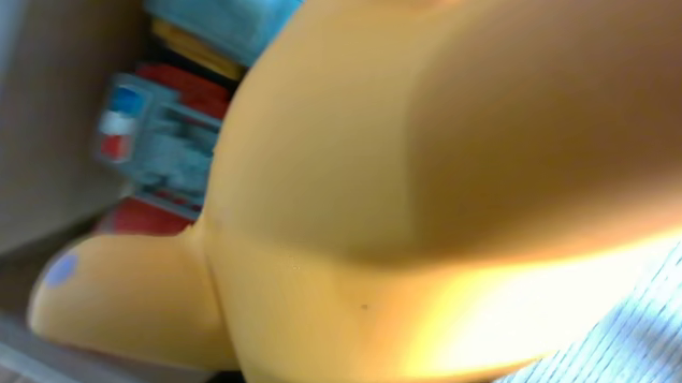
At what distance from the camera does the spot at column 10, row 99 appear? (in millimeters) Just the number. 128
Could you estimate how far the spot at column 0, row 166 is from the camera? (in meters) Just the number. 0.139
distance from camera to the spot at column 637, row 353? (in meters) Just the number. 0.199
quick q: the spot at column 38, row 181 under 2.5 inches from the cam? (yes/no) no
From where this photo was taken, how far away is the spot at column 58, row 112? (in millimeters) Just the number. 147
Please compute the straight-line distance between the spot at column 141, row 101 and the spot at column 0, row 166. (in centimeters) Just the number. 6.5
